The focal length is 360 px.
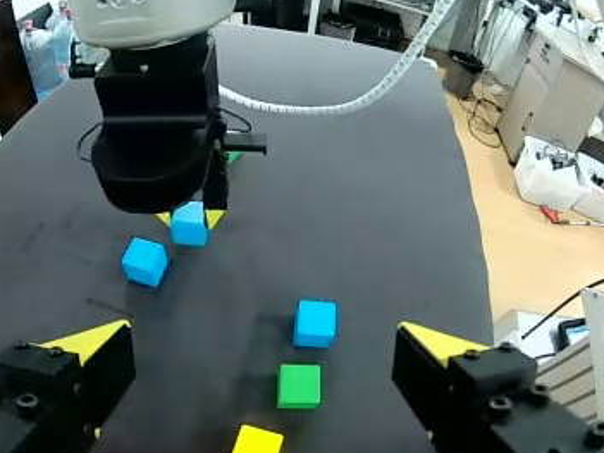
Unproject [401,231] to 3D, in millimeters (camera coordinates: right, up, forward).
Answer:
(113, -7, 399)

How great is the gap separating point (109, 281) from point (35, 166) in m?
0.223

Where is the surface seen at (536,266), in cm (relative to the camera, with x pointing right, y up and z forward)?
(106.5, -19.9, 139.1)

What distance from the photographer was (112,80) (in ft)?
0.571

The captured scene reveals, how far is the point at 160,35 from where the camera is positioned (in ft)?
0.471

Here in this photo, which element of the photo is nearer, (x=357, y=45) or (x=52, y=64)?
(x=357, y=45)

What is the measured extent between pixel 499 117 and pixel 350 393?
2.273m

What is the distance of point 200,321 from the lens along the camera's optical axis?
0.301 m

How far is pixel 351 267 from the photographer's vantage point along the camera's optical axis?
0.360 m

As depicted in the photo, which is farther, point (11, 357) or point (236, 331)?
point (236, 331)

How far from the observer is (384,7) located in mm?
2474

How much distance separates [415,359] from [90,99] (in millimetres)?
583

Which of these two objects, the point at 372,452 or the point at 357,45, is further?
the point at 357,45

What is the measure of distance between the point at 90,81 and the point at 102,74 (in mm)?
454

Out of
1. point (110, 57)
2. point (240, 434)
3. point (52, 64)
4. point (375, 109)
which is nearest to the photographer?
point (110, 57)

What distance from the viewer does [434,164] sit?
48.3 centimetres

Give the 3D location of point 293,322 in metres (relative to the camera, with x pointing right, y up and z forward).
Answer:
(-0.007, -0.086, 0.314)

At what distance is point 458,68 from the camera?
6.975 ft

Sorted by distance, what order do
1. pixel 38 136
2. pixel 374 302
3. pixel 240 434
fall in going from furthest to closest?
pixel 38 136 > pixel 374 302 > pixel 240 434

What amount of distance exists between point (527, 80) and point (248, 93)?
1890mm

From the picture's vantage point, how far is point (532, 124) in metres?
1.601

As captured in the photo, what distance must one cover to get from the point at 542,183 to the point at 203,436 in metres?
1.892

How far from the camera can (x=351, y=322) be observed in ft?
1.055
